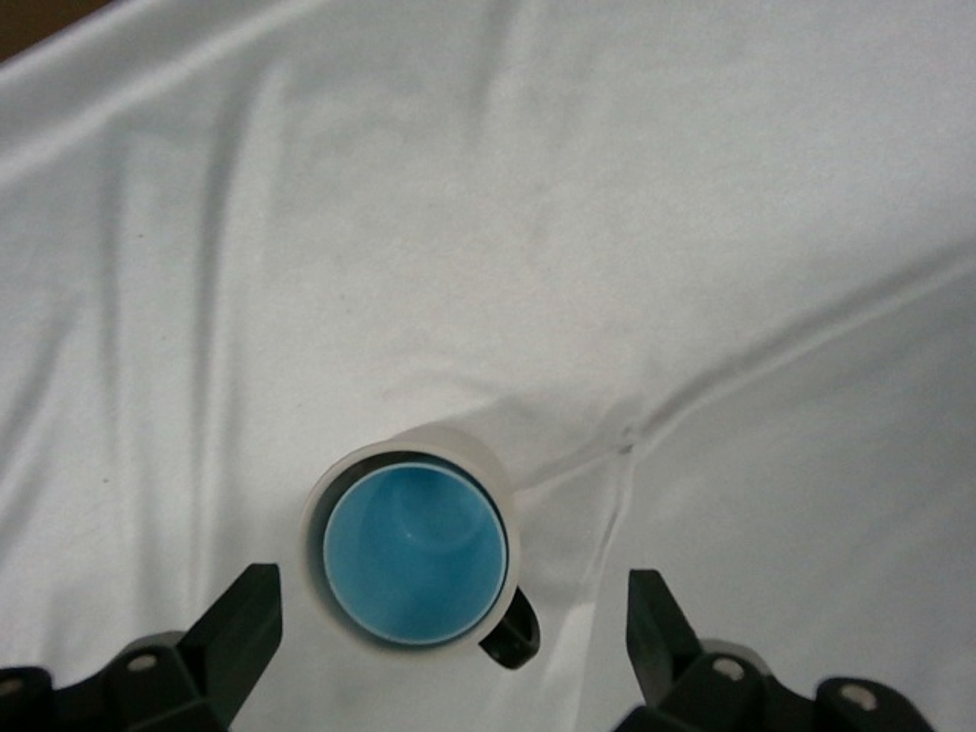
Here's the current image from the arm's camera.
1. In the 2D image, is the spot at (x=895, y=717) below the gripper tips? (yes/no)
yes
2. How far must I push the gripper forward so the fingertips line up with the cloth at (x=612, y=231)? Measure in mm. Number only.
168
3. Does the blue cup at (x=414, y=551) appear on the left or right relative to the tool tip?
left
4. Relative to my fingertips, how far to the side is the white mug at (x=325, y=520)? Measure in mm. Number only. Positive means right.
-59
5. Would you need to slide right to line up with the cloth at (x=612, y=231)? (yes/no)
yes
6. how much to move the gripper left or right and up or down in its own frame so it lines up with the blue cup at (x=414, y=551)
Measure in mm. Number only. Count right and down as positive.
-32, 46
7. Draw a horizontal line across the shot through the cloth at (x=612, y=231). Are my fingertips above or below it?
below
